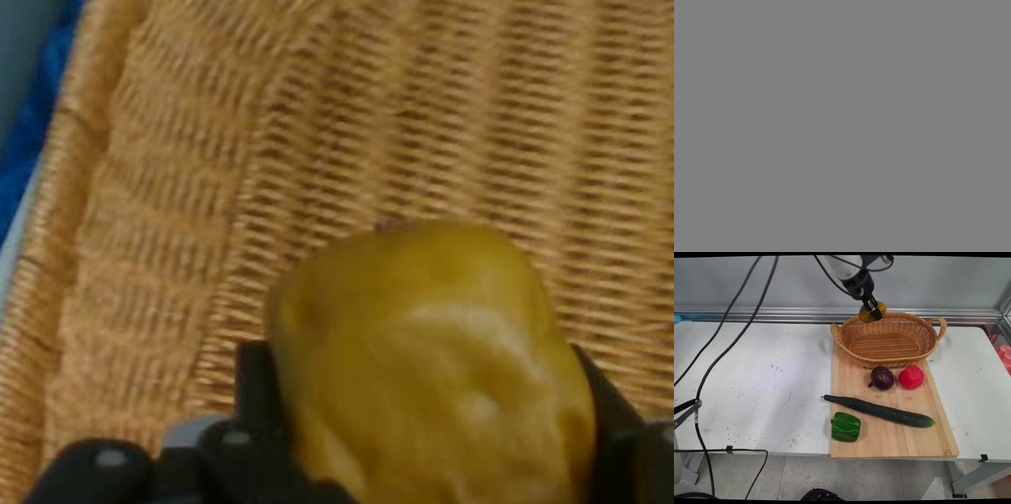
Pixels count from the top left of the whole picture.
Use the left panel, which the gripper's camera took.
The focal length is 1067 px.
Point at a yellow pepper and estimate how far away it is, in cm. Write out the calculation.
Location: (434, 389)
Edges: (293, 435), (583, 370)
Size in the image = √((583 - 293)² + (435 - 370)²) = 297 px
Real size ≈ 4.3 cm
Depth = focal length × real size / size in the image = 1067 × 4.3 / 297 = 15.4 cm
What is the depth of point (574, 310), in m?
0.339
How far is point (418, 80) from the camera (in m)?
0.366
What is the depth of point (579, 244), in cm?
34.3
